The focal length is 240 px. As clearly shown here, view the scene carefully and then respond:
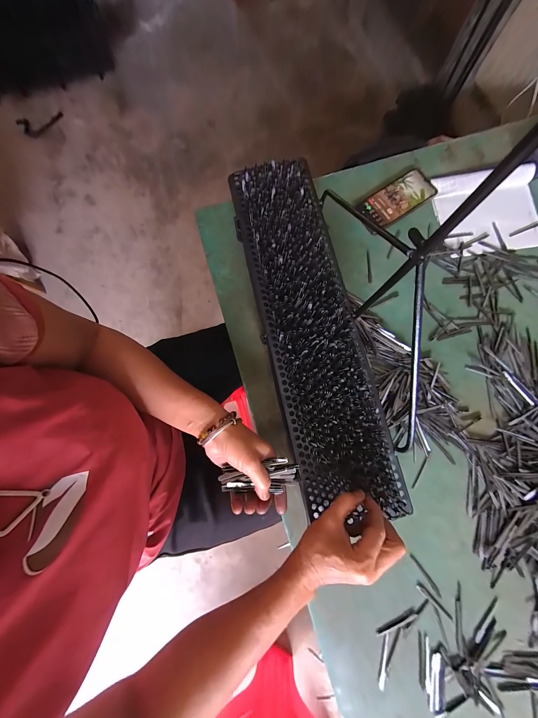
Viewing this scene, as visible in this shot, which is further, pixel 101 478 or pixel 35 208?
pixel 35 208

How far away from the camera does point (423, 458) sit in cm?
40.2

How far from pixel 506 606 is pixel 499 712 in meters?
0.134

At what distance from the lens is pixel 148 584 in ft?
2.933

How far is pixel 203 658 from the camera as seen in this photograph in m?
0.248

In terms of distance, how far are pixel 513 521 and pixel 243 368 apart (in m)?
0.498

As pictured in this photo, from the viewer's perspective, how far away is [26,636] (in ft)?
0.506

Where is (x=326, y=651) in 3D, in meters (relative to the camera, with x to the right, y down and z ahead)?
(0.088, 0.448, 0.363)

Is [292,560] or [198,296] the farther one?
[198,296]

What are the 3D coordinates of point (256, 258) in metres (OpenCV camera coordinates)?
(-0.022, -0.169, 0.399)

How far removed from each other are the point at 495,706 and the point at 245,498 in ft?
1.584

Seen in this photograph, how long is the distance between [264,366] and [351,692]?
0.504 meters

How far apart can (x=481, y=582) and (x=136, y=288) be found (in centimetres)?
143.7

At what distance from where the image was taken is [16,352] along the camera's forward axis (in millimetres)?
193

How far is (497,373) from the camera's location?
426 mm

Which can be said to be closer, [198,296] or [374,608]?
[374,608]

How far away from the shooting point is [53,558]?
0.173 metres

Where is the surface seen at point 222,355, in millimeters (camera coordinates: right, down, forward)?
(-118, -9, 597)

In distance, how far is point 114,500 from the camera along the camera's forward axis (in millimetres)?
222

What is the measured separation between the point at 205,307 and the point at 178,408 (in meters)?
0.897

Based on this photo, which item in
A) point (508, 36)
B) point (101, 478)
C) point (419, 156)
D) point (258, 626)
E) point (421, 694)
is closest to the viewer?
point (101, 478)

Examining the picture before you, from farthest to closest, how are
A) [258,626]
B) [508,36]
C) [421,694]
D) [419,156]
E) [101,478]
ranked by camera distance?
1. [508,36]
2. [419,156]
3. [421,694]
4. [258,626]
5. [101,478]

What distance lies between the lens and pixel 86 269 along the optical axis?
1.208 metres
